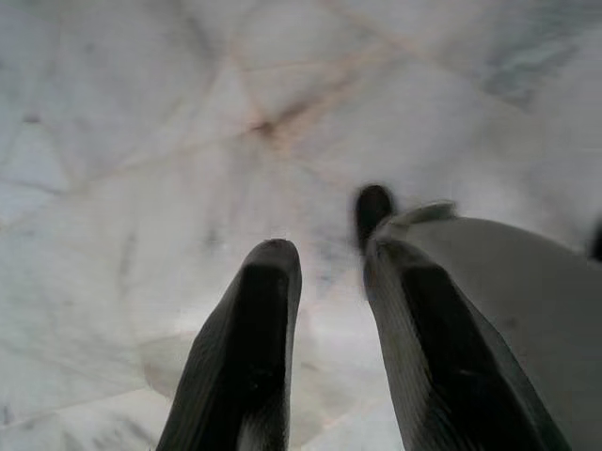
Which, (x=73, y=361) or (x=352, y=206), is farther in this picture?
(x=73, y=361)

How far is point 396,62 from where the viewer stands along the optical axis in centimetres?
63.7

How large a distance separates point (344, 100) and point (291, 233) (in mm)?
247

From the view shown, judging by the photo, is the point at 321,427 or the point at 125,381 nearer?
the point at 321,427

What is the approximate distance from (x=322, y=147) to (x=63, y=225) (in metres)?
0.58

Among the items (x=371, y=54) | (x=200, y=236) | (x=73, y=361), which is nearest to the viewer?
(x=371, y=54)

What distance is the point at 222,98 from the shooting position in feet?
2.29

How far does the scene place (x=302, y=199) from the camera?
682mm

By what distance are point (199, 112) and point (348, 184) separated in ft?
1.00

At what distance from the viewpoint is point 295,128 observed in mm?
674

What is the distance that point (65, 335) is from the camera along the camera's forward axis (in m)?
0.83

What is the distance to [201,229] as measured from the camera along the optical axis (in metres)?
0.72

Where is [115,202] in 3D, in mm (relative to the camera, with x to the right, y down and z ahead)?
(-387, -44, 786)

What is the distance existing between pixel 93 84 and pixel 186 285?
48.4 cm

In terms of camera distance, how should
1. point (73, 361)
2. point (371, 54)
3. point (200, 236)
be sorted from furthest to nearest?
point (73, 361)
point (200, 236)
point (371, 54)

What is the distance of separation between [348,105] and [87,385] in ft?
2.58

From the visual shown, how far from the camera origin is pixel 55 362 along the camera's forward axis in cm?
84.0

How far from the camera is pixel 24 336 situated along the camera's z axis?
85.0 cm

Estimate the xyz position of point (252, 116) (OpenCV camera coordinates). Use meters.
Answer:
(-0.094, -0.190, 0.687)

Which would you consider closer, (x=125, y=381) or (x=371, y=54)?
(x=371, y=54)

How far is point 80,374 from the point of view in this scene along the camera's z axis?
828 mm

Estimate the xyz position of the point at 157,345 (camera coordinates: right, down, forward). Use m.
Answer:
(-0.296, 0.243, 0.773)

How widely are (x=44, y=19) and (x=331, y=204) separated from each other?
77.4cm
